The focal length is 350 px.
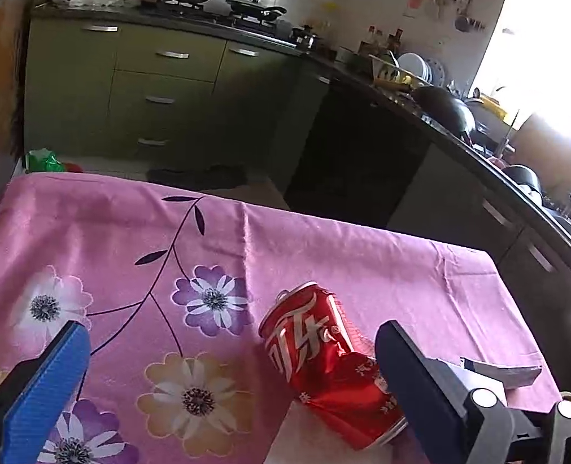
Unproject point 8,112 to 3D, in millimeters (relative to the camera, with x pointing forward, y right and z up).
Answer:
(966, -1051, 474)

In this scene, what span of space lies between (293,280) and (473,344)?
22.7cm

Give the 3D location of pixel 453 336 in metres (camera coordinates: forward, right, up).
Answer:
(0.336, 0.187, -0.111)

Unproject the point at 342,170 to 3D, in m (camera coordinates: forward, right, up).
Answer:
(1.359, 0.230, 0.243)

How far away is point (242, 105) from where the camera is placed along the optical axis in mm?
1598

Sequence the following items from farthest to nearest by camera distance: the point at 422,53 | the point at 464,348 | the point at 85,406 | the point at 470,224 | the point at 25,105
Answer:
the point at 422,53 > the point at 25,105 > the point at 470,224 > the point at 464,348 > the point at 85,406

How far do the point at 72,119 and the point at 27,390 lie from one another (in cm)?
158.6

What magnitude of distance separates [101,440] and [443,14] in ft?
6.554

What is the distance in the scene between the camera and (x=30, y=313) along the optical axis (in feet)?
0.597

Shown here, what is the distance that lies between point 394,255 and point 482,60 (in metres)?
1.460

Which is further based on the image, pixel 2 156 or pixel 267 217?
pixel 2 156

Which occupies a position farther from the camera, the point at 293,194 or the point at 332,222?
the point at 293,194

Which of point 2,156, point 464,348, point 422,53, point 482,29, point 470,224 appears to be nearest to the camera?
point 464,348

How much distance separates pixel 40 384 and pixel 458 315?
41.0 centimetres

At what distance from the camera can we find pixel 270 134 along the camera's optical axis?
5.800 ft

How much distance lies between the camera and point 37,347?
0.550ft

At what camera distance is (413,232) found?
106.9cm

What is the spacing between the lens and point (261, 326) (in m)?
0.222

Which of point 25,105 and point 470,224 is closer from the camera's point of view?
point 470,224

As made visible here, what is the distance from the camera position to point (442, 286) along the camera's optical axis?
396 millimetres

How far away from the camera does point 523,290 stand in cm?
73.5

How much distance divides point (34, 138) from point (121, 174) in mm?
469

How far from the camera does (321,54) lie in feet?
5.714
